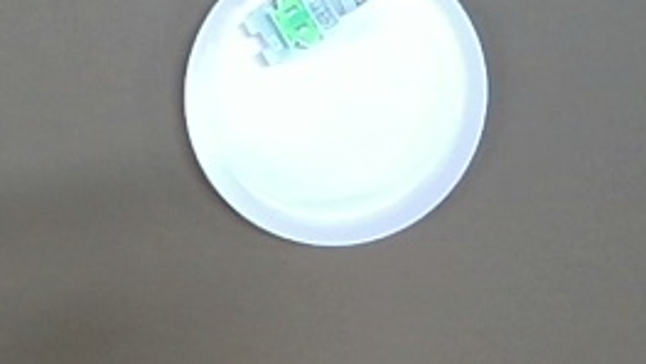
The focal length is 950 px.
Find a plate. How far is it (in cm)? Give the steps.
Position in the image: (340, 143)
Endpoints: (185, 93), (487, 93)
Size in pixels = 487 − 185 = 302 px
Physical size ≈ 18.7 cm
Distance = focal length × physical size / size in pixels = 950 × 18.7 / 302 = 58.8 cm
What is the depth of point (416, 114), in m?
0.599
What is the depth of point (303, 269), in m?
0.619
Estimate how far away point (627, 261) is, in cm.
61.8
